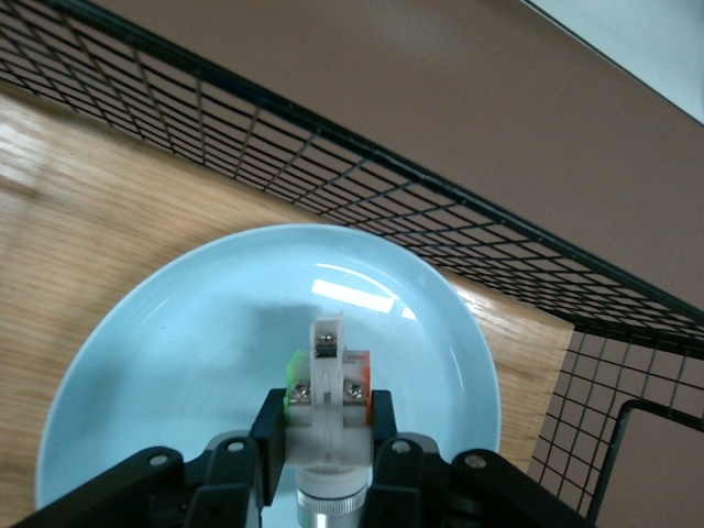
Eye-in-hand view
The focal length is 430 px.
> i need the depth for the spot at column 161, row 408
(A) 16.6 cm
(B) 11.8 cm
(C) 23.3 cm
(A)
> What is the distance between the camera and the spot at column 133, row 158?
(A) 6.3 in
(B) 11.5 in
(A)
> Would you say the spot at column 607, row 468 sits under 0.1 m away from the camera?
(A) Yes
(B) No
(B)
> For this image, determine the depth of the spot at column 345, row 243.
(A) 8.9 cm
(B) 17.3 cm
(B)
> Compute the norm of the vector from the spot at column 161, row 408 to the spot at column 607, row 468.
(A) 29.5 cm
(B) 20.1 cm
(B)
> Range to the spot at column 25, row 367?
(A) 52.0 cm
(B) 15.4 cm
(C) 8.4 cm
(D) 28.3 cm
(B)
